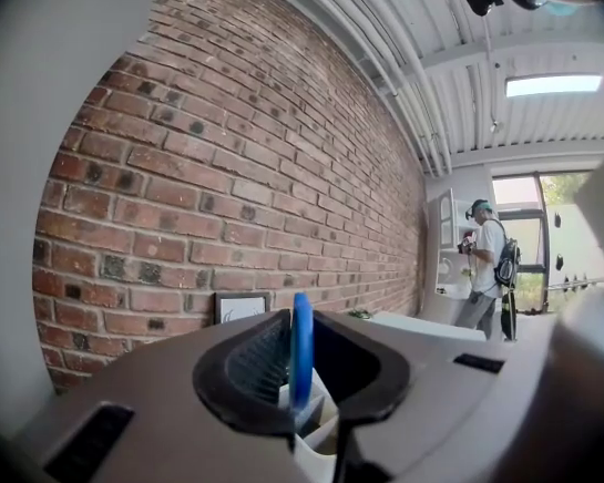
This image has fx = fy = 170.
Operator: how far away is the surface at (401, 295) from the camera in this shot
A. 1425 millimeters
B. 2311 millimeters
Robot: A
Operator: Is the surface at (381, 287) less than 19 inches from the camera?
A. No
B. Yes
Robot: A
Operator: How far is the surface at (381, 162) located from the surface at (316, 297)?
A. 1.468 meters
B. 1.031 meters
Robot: B
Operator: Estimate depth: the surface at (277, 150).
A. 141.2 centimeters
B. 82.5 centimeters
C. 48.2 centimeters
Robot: C
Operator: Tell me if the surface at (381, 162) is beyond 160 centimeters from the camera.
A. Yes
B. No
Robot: B
